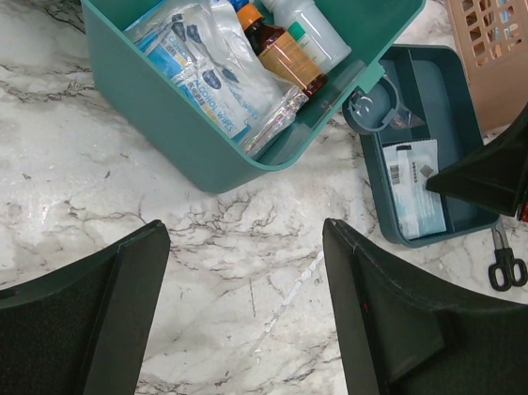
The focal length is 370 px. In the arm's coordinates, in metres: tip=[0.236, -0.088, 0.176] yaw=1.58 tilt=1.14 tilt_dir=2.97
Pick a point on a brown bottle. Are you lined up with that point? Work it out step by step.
Brown bottle: at (281, 54)
Spot straight below the gripper: (178, 247)
Offset right in the picture ≈ 0.073 m
Offset up in the picture ≈ 0.163 m
Picture right, in the arm's axes = (cos(yaw), sin(yaw)) = (cos(1.58), sin(1.58)) = (-0.009, 1.000)
Picture up, in the arm's axes = (-sin(yaw), cos(yaw)) = (-1.000, -0.009)
Move = offset right × picture right + offset up × picture up = 0.073 × (-0.009, 1.000) + 0.163 × (-1.000, -0.009) = (-0.164, 0.072) m
Target = tip + move = (0.236, -0.088) + (-0.164, 0.072) = (0.072, -0.016) m
Length of the move = √((-0.164)² + 0.072²) = 0.179 m
Lined up (within 0.02 m)? 0.179 ≥ 0.02, so no
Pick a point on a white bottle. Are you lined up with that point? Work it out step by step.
White bottle: at (298, 14)
Spot straight below the gripper: (178, 247)
Offset right in the picture ≈ 0.090 m
Offset up in the picture ≈ 0.208 m
Picture right, in the arm's axes = (cos(yaw), sin(yaw)) = (cos(1.58), sin(1.58)) = (-0.009, 1.000)
Picture up, in the arm's axes = (-sin(yaw), cos(yaw)) = (-1.000, -0.009)
Move = offset right × picture right + offset up × picture up = 0.090 × (-0.009, 1.000) + 0.208 × (-1.000, -0.009) = (-0.209, 0.088) m
Target = tip + move = (0.236, -0.088) + (-0.209, 0.088) = (0.027, 0.000) m
Length of the move = √((-0.209)² + 0.088²) = 0.227 m
Lined up (within 0.02 m)? 0.227 ≥ 0.02, so no
